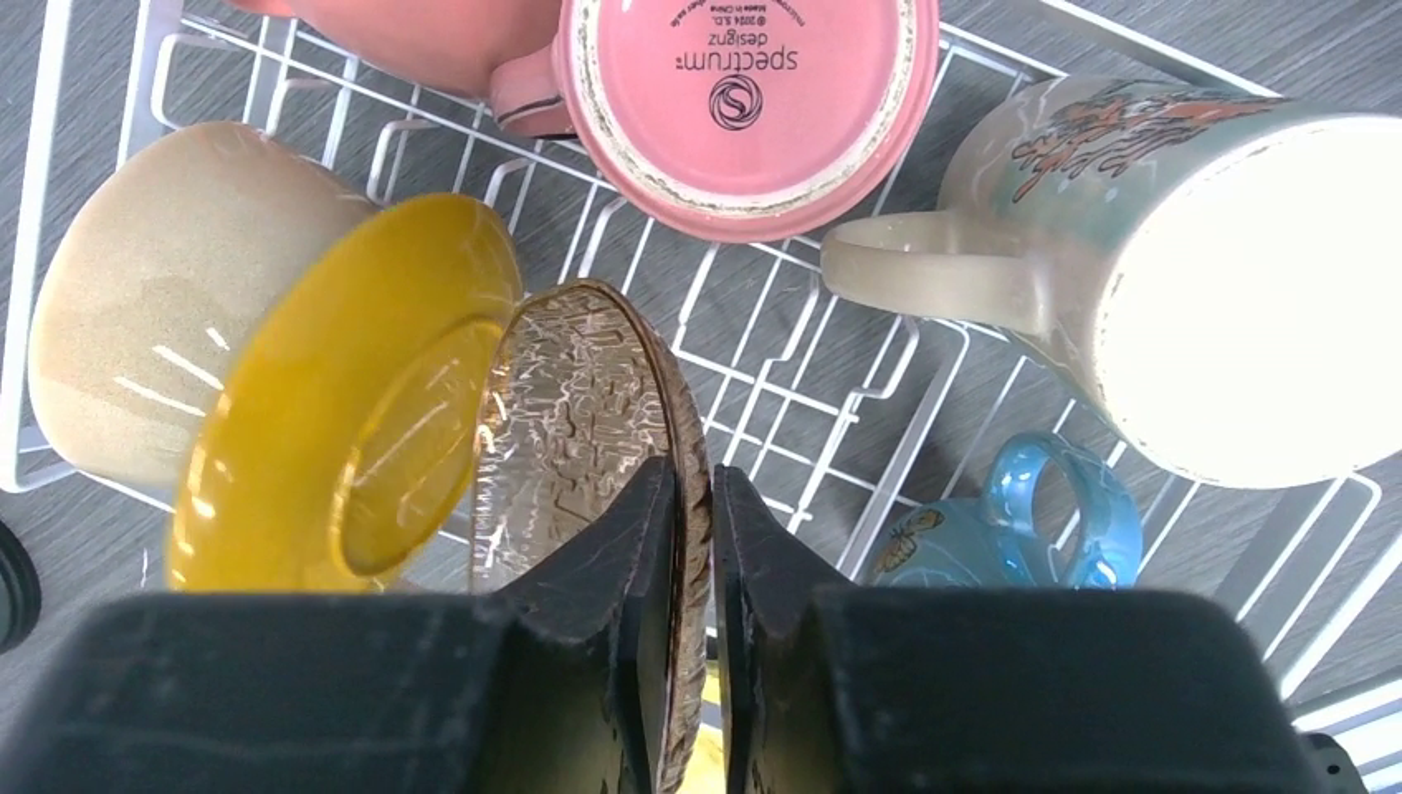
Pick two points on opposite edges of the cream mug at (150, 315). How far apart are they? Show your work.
Actual span ≈ 10.0 cm
Opposite edges: (53, 448), (277, 144)
Span in pixels = √((277 - 53)² + (448 - 144)²) = 378 px
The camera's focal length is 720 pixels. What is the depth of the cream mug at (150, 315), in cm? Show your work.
Depth = focal length × actual span / span in pixels = 720 × 10.0 / 378 = 19.0 cm
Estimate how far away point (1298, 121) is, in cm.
12.5
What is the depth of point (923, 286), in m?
0.195
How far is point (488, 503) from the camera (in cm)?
17.4
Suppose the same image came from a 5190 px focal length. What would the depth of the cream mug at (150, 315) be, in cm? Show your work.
Depth = focal length × actual span / span in pixels = 5190 × 10.0 / 378 = 137.3 cm
